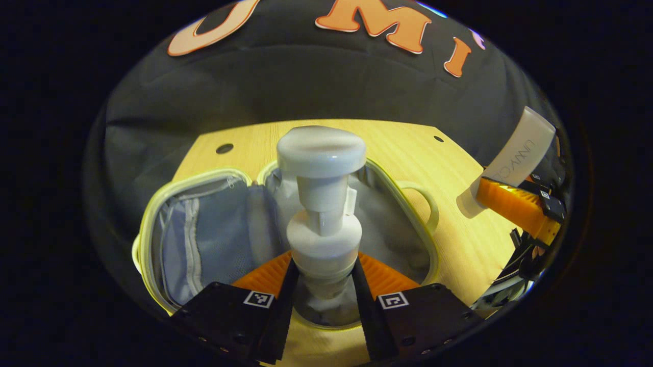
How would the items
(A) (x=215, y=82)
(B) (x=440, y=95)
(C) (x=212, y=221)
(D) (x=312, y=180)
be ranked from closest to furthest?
(D) (x=312, y=180)
(C) (x=212, y=221)
(A) (x=215, y=82)
(B) (x=440, y=95)

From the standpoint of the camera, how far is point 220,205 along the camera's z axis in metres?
0.227

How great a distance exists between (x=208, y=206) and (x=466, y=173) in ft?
2.406

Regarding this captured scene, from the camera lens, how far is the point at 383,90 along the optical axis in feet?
1.541

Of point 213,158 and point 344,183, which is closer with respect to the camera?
point 344,183

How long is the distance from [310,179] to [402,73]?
0.631 m

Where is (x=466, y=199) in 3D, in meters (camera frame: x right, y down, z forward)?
(0.370, 0.038, 0.314)

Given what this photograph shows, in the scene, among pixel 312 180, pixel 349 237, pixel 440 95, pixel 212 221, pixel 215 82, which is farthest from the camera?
pixel 440 95

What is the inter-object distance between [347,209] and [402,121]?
0.738 m

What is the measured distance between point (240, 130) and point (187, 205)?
0.373m

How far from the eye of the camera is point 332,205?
0.251 feet

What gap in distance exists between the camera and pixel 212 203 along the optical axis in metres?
0.229

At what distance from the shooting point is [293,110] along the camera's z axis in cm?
48.2

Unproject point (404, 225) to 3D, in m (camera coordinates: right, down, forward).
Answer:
(0.115, 0.064, 0.213)

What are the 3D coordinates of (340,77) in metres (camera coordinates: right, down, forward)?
(0.044, -0.384, 0.398)

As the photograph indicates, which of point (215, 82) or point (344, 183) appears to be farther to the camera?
point (215, 82)

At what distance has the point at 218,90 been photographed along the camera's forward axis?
0.314 metres

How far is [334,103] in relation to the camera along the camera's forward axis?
0.495 m

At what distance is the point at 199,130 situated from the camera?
419 millimetres

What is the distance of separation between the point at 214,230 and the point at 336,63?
0.542 meters

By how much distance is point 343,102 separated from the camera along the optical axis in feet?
1.630

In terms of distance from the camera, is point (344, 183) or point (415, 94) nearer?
point (344, 183)

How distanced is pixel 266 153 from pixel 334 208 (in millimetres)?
377
